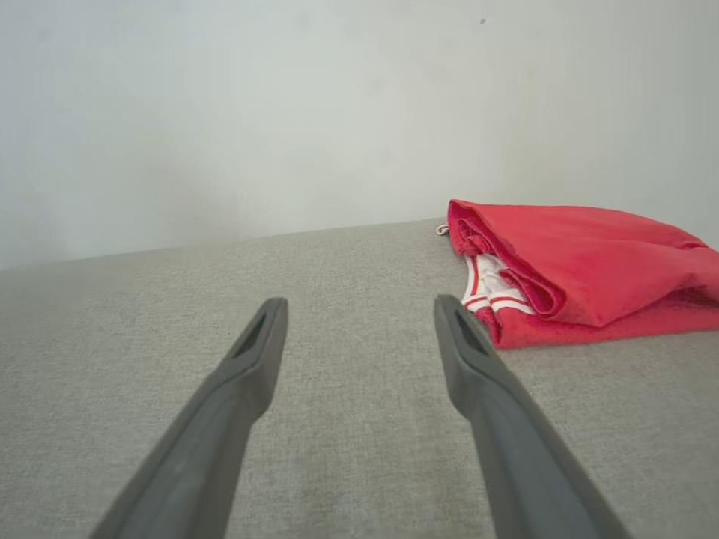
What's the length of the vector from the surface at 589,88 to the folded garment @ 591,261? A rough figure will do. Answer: About 42 centimetres
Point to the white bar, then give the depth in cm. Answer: I don't see a white bar.
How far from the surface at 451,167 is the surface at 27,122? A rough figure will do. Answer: About 61 centimetres
